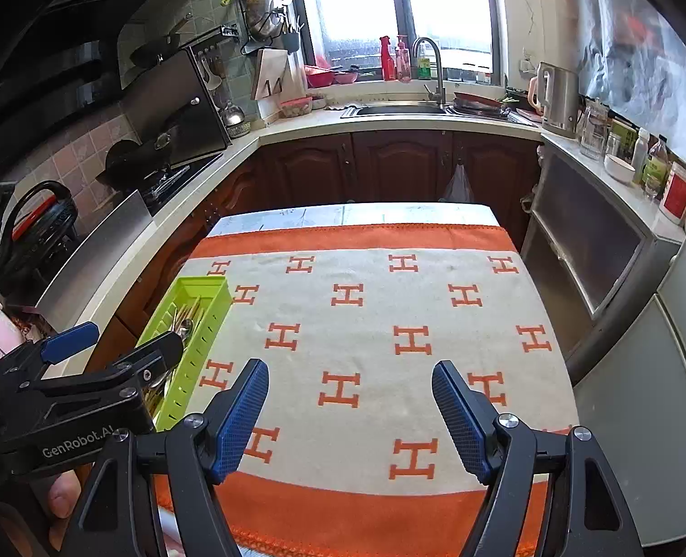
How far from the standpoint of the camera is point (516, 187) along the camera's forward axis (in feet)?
3.022

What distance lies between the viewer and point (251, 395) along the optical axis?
0.100 meters

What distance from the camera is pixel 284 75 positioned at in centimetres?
109.1

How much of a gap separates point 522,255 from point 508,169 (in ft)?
1.350

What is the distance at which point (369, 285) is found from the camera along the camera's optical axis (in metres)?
0.421

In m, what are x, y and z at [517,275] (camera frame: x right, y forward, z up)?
(0.286, 0.395, 0.009)

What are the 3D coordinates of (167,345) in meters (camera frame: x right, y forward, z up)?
(-0.095, 0.125, -0.034)

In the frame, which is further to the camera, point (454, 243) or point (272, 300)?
point (454, 243)

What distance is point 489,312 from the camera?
0.352 meters

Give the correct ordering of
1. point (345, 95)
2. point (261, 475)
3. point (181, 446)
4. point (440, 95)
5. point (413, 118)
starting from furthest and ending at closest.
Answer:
point (345, 95), point (440, 95), point (413, 118), point (261, 475), point (181, 446)

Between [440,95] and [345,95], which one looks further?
[345,95]

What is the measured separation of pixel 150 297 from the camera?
50.0 cm

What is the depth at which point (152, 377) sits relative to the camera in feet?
0.342

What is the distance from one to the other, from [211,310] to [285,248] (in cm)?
20.1

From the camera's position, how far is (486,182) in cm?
94.1

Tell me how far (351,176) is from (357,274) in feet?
2.276

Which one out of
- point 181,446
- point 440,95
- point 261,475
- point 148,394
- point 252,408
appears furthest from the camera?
point 440,95

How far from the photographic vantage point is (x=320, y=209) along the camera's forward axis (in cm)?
62.7

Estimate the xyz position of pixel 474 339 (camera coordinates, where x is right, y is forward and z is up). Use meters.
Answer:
(0.170, 0.326, -0.077)

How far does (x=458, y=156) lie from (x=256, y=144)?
74.6cm

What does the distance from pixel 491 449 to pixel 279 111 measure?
1464 mm

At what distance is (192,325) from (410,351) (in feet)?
1.079

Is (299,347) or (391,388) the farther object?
(299,347)
